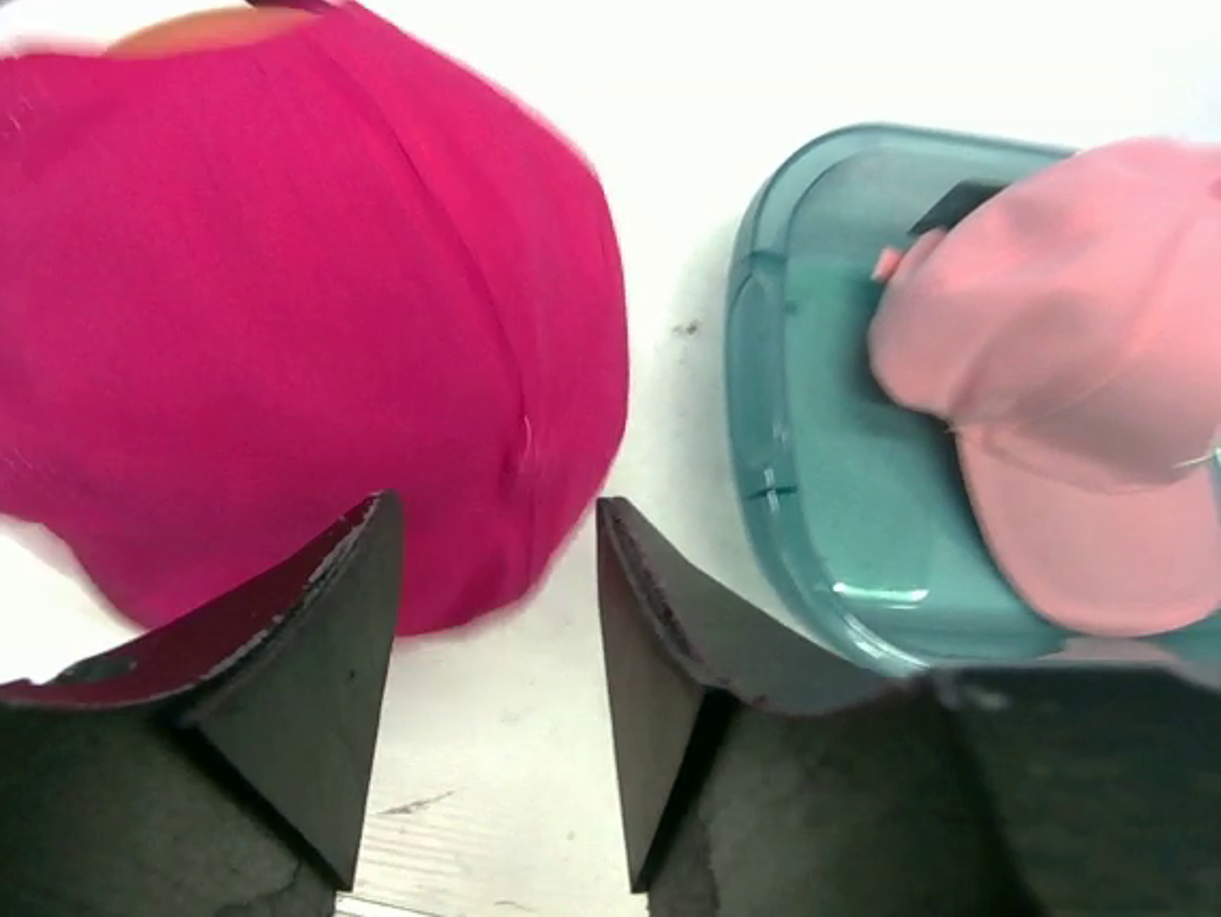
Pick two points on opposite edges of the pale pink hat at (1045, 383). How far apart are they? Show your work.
Physical span ≈ 22.0 cm
Edges: (1045, 170), (1045, 615)
Span in the image = 615 - 170 = 445 px
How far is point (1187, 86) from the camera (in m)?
0.56
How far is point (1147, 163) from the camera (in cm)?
35.7
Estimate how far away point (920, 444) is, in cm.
44.6
